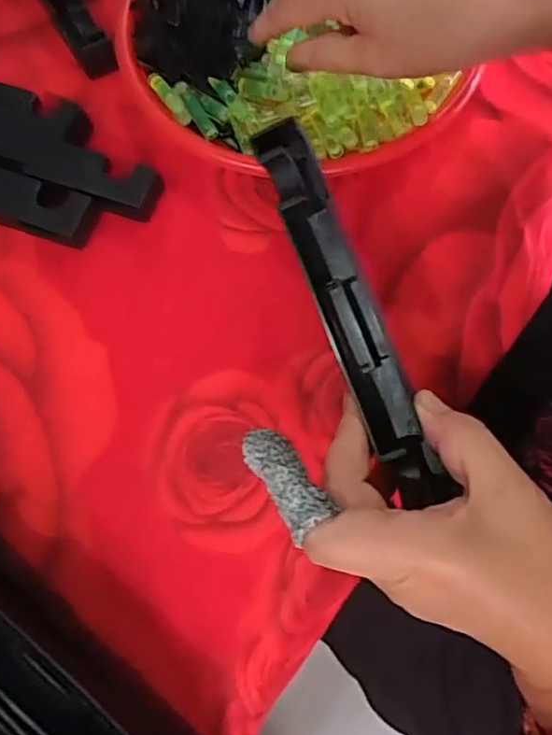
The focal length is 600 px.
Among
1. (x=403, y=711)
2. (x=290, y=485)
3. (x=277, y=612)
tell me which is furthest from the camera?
(x=403, y=711)

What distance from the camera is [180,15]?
15.05 inches

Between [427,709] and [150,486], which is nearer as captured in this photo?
[150,486]

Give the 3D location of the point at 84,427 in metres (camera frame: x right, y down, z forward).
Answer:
(-0.113, 0.034, 0.372)

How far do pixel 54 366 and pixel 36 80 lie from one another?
0.709ft

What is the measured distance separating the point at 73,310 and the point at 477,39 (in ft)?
0.926

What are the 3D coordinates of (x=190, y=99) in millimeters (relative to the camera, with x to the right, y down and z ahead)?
(-57, -177, 388)

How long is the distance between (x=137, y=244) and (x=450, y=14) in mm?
229

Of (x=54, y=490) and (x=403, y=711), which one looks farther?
(x=403, y=711)

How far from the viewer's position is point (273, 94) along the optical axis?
392 millimetres

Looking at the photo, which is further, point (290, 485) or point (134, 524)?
point (134, 524)

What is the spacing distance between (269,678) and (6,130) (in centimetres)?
37.0

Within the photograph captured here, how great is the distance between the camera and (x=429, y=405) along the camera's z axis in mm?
269

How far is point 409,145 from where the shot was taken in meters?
0.367

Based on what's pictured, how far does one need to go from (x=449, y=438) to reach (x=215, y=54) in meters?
0.288

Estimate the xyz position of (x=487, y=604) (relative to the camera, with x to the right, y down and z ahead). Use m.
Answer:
(0.082, 0.091, 0.236)

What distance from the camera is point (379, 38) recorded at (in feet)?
0.967

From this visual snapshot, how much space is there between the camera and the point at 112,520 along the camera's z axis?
0.357 meters

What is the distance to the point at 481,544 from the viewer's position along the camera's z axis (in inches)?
9.11

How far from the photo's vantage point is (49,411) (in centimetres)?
37.9

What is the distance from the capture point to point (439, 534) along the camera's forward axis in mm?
231

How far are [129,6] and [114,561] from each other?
36.1 centimetres

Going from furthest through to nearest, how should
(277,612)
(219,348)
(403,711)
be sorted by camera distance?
1. (403,711)
2. (219,348)
3. (277,612)
